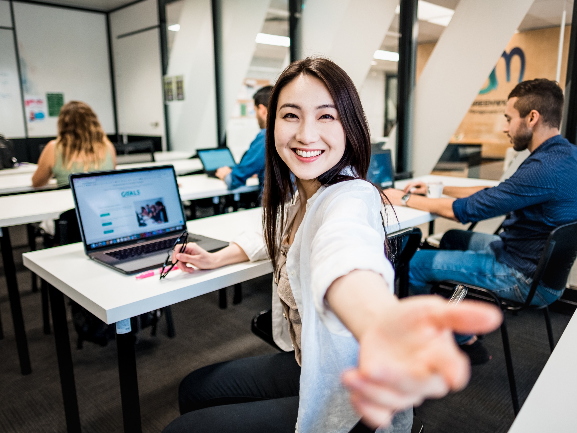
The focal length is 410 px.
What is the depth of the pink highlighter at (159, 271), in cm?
127.7
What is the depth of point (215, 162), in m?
3.40
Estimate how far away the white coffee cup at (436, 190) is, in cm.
231.4
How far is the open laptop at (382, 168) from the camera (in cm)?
267.8
